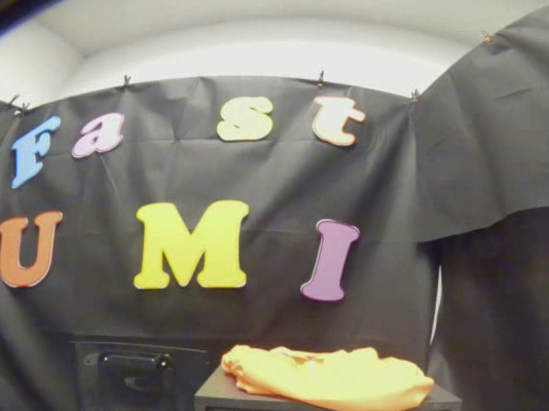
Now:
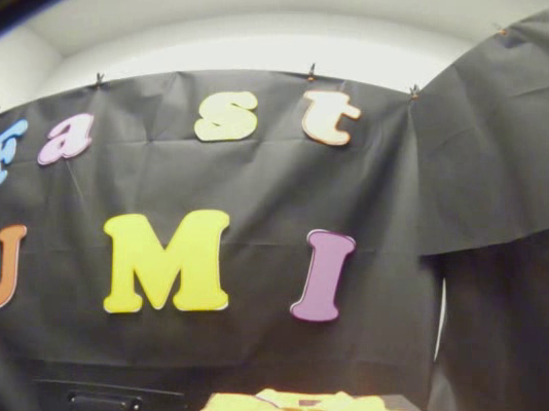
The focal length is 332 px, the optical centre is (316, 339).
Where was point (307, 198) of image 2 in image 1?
[317, 192]
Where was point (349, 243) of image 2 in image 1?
[353, 231]
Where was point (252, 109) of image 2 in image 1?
[268, 113]
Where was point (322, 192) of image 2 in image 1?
[330, 187]
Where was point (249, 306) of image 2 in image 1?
[264, 286]
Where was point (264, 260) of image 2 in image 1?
[278, 245]
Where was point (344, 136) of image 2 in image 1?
[350, 137]
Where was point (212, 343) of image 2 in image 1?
[230, 318]
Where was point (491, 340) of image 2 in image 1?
[479, 316]
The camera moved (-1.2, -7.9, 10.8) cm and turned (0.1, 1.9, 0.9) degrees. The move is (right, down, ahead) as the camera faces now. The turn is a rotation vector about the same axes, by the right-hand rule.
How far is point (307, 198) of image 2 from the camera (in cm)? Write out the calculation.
Match in image 1: (317, 192)
Lens distortion: too large to triangulate
Estimated depth ≈ 85.3 cm
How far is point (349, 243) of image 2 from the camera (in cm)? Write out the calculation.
Match in image 1: (353, 231)
Lens distortion: too large to triangulate
Estimated depth ≈ 88.8 cm
